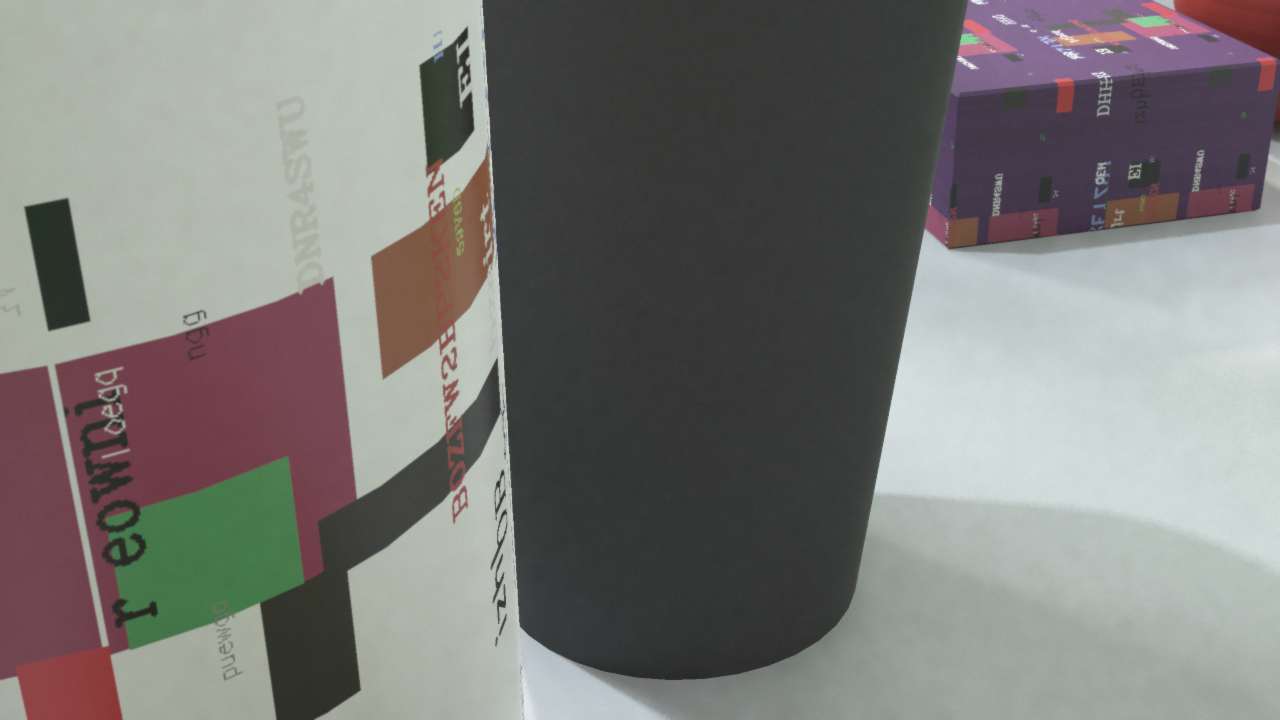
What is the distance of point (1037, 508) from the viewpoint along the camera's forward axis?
0.29 m

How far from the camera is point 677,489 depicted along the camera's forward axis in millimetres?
234

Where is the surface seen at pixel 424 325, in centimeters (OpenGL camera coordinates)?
(-1.7, 0.3, -13.0)

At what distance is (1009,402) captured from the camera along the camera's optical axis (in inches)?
12.98

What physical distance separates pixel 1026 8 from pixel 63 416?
1.228 feet

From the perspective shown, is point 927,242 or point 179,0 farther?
point 927,242

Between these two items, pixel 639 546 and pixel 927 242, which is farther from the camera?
pixel 927 242

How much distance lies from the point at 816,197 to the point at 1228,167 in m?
0.23

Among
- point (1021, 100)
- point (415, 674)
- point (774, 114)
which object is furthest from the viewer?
point (1021, 100)

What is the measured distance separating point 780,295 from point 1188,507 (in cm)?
11.3

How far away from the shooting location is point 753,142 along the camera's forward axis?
20.6 centimetres

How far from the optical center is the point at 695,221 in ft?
0.69

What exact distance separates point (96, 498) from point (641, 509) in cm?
12.9

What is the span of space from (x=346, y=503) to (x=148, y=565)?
0.052 ft

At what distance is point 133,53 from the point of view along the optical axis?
10.3 cm

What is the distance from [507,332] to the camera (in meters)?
0.23

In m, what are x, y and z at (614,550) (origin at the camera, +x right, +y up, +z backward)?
(-0.004, -0.027, -0.241)

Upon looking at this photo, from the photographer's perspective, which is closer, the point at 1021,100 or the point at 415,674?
the point at 415,674

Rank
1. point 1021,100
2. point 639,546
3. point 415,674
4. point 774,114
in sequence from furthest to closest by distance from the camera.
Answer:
point 1021,100, point 639,546, point 774,114, point 415,674

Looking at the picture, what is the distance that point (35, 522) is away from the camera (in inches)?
4.39

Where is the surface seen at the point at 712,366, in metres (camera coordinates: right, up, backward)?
(0.010, -0.001, -0.223)

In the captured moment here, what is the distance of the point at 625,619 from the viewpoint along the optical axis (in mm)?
248

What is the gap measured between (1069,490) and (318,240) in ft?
0.69
